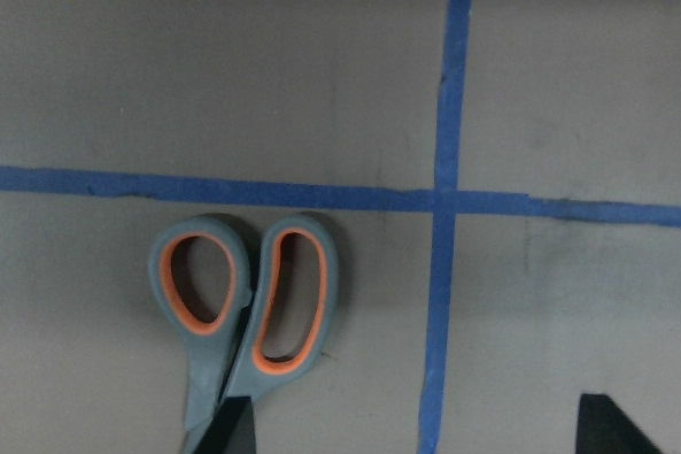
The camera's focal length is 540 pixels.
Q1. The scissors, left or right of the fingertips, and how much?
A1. Left by 7.5 cm.

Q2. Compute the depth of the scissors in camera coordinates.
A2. 22.9 cm.

